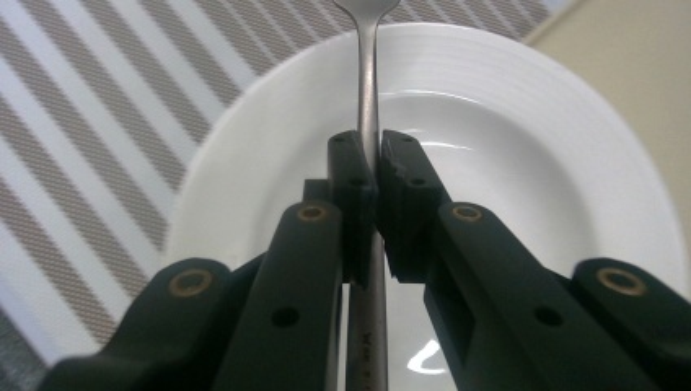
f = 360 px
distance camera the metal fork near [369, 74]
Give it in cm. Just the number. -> 12.5
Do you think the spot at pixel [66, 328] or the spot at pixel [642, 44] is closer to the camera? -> spot at pixel [66, 328]
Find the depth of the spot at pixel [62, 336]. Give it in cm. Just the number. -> 15.5
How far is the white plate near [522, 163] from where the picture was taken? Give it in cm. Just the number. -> 16.7
